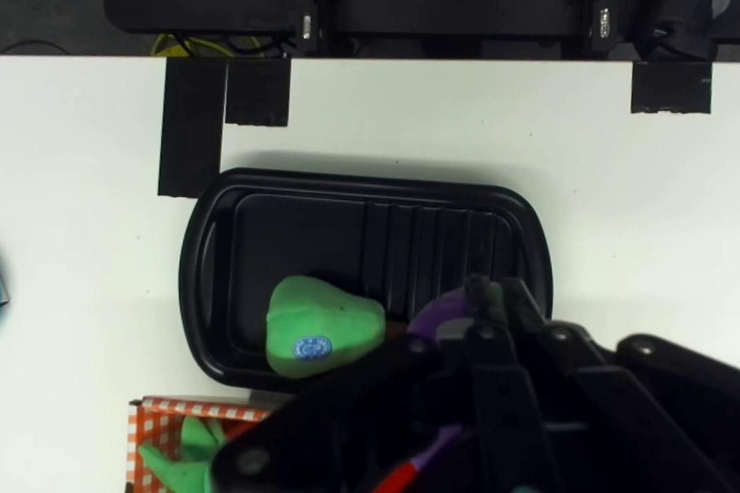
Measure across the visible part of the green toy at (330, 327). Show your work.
Actual size ~ 7.8 cm
Edges: (266, 327), (386, 327)
Size in the image = 386 - 266 = 120 px
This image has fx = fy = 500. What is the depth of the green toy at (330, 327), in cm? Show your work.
Distance = focal length * actual size / size in the image = 500 * 7.8 / 120 = 32.5 cm
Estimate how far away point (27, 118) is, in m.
0.403
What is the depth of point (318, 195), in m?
0.360
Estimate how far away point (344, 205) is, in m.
0.369
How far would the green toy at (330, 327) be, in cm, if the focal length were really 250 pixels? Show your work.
Distance = focal length * actual size / size in the image = 250 * 7.8 / 120 = 16.2 cm
